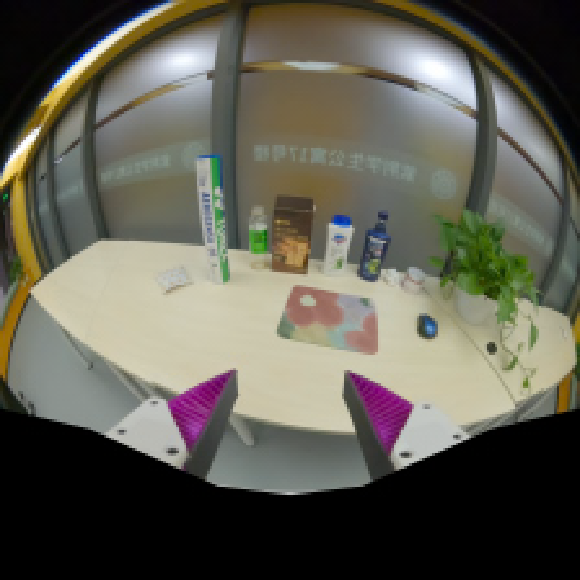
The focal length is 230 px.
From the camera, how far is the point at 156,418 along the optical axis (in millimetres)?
80

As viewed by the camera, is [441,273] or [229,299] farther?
[441,273]

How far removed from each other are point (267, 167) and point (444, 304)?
80.6cm

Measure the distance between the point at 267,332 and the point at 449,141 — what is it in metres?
0.91

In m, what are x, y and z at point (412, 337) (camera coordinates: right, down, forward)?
(0.338, 0.134, 0.550)

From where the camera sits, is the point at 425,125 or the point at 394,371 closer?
the point at 394,371

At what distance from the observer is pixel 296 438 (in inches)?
38.77

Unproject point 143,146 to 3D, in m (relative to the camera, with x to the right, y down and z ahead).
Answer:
(-0.665, -0.648, 0.696)

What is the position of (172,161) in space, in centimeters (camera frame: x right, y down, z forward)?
(-50.0, -53.8, 74.7)

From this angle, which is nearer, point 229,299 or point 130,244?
point 229,299

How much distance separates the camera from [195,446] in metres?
0.07

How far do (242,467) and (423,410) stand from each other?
1.15 meters

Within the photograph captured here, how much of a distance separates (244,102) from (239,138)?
153 mm

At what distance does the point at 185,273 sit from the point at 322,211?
54.7 cm

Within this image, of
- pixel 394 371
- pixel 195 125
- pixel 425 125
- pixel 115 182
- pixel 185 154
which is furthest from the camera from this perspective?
pixel 115 182

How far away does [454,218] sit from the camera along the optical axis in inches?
27.82

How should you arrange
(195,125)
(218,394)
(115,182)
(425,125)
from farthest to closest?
(115,182), (195,125), (425,125), (218,394)

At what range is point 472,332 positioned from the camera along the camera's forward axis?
558 millimetres

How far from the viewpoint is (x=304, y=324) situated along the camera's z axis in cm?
57.4

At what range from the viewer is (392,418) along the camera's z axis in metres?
0.09

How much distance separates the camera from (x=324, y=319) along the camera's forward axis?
1.936 ft

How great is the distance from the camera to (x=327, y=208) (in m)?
0.81

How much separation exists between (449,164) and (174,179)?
3.647ft
